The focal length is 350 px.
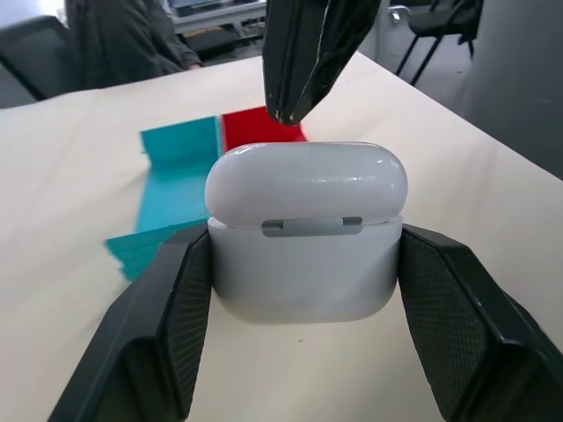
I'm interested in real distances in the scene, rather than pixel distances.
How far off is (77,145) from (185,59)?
52.0cm

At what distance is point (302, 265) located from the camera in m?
0.084

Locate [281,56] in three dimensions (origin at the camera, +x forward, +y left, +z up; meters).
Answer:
(0.092, -0.001, 0.042)

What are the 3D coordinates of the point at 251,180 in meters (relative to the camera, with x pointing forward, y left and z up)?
(0.080, 0.006, 0.007)

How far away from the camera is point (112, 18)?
0.763 metres

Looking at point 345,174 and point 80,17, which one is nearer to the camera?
point 345,174

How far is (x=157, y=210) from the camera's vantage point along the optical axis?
0.301m

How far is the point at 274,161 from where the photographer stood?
8.2 centimetres

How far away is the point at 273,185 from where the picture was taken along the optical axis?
0.080 meters

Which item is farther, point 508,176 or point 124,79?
point 124,79

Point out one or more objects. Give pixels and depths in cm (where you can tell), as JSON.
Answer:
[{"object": "seated person", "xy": [132, 40], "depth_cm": 78.2}, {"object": "dark chair", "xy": [439, 22]}]

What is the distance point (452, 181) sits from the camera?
11.04 inches

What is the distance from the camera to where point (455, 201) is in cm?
26.0

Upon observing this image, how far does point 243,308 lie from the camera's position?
8.7 cm

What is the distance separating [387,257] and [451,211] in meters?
0.193

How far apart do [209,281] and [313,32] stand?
70 millimetres

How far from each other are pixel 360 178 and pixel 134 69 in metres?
0.863
